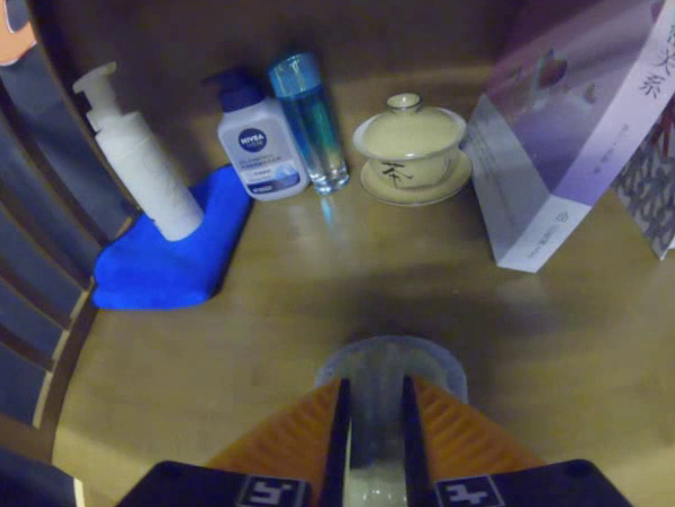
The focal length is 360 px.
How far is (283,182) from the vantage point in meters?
0.30

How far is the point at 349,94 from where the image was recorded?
0.26 meters

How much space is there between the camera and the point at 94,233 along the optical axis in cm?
28.7

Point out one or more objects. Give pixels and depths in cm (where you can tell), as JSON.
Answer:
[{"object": "wooden countertop", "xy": [606, 357], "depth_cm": 14.3}, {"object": "white-and-blue lotion bottle", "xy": [254, 142], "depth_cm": 26.5}, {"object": "blue cloth", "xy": [174, 255], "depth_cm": 26.5}, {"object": "clear glass cup", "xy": [386, 367]}, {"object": "slim blue clear bottle", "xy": [311, 122]}, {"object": "white pump bottle", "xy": [139, 160], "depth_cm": 24.2}]

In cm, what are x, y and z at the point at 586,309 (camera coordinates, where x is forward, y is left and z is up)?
(16.7, -13.7, -3.8)

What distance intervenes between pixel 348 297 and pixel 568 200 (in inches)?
5.56

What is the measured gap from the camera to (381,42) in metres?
0.22

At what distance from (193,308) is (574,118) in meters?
0.27

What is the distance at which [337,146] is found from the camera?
0.28m

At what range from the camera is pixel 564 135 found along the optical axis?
14.1 centimetres

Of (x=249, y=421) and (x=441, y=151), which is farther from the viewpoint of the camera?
(x=441, y=151)

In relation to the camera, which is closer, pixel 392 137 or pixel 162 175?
pixel 392 137

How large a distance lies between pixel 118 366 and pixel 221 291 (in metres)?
0.11

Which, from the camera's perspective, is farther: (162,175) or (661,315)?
(162,175)

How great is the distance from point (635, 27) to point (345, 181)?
0.835 feet

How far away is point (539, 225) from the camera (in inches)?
6.61

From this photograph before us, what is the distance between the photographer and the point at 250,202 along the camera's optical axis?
0.32 meters

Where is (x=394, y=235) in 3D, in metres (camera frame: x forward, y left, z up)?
(0.249, -0.039, 0.014)
